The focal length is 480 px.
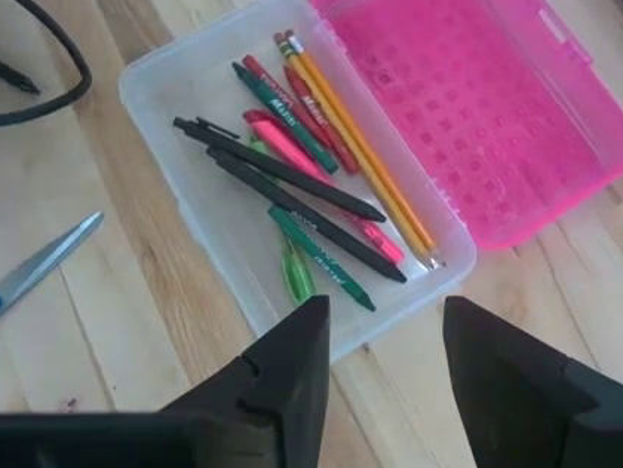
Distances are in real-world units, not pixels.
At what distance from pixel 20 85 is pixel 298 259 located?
22.3 cm

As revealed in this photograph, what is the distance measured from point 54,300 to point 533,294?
0.30 metres

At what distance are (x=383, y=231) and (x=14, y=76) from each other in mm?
269

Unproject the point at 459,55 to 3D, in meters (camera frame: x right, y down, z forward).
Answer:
(0.105, -0.127, 0.337)

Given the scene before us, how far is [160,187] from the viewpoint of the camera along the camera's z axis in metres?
0.32

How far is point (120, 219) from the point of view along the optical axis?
31.5cm

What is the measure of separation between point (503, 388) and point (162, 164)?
25.5 centimetres

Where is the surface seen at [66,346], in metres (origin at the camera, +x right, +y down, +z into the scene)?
(-0.146, 0.067, 0.297)

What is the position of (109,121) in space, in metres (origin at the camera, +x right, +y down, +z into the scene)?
(-0.135, -0.075, 0.331)

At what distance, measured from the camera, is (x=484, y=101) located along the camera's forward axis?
32.8 centimetres

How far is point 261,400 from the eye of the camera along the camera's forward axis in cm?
6.2

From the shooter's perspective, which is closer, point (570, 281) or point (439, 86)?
point (570, 281)

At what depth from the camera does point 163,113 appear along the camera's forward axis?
1.073 ft

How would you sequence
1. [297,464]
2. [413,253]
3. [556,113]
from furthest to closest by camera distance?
[556,113], [413,253], [297,464]

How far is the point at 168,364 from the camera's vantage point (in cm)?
29.3

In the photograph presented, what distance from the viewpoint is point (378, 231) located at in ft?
0.98

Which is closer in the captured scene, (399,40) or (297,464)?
(297,464)

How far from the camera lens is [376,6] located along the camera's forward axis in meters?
0.35

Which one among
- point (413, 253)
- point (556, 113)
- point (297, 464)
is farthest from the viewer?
point (556, 113)

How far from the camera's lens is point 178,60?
0.31m

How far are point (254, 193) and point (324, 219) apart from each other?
0.05 metres

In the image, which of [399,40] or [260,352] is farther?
[399,40]

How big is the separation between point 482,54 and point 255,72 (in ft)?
0.53
